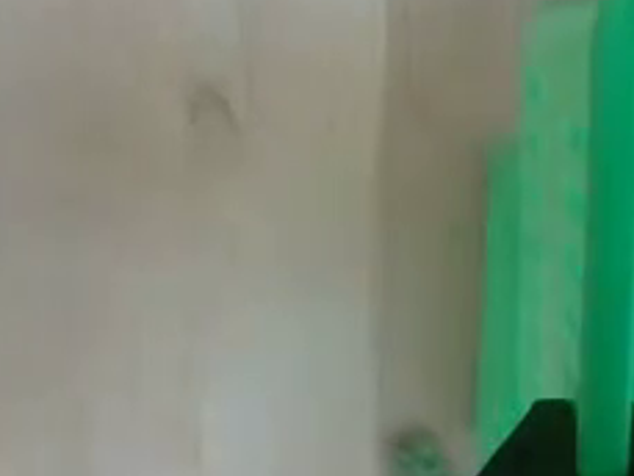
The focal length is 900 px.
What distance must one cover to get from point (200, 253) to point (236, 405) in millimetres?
42

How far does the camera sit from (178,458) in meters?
0.24

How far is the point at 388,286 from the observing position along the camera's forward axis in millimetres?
239

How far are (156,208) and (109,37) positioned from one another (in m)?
0.04

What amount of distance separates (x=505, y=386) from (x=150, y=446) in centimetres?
9.3

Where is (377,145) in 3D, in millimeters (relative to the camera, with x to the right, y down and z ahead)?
(16, -23, 230)

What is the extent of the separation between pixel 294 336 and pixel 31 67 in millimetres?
87

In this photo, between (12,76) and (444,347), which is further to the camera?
(444,347)

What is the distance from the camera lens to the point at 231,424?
240mm

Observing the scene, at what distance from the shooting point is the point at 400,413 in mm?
248

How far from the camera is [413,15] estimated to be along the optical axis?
22.4 centimetres

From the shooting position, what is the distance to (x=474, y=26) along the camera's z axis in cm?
22.7

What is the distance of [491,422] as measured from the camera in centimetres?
24.5

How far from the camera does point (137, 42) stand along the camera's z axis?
0.706ft

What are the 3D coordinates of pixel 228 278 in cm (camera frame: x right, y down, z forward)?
(-2.1, 1.0, 23.1)

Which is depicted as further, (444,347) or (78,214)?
(444,347)

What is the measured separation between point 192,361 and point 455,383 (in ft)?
0.23

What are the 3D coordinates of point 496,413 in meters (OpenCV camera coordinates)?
(0.050, 0.049, 0.243)

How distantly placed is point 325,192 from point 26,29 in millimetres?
75

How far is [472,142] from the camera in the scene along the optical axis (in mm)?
234
